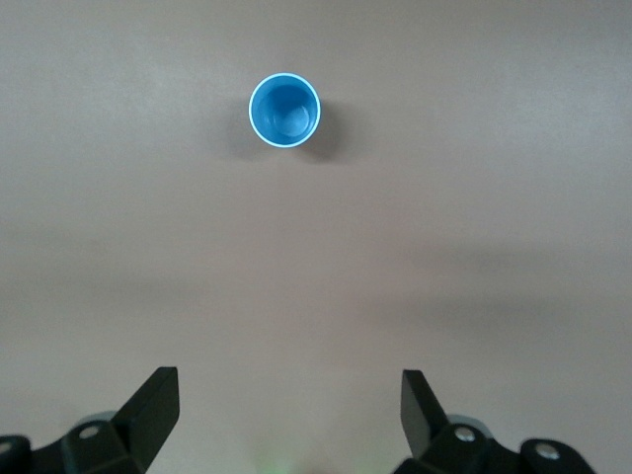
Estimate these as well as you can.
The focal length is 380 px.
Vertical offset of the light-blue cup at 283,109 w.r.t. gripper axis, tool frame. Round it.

Up: 19 centimetres

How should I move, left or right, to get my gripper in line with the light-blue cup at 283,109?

Left

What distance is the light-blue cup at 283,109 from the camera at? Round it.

52 centimetres

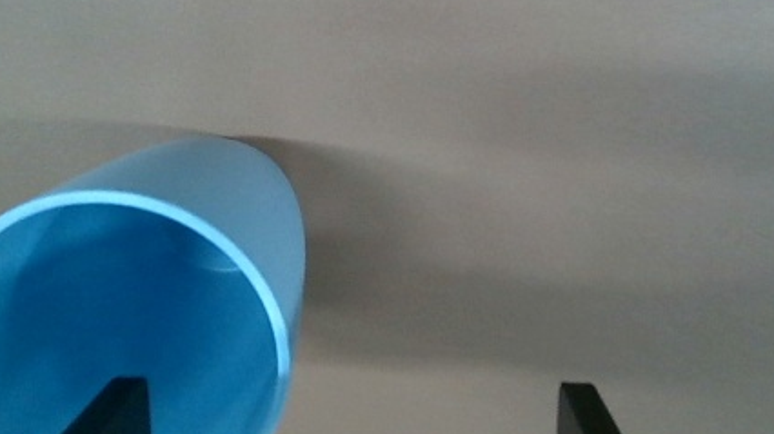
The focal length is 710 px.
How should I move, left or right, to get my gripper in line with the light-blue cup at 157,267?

Left

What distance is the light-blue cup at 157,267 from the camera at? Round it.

24 centimetres

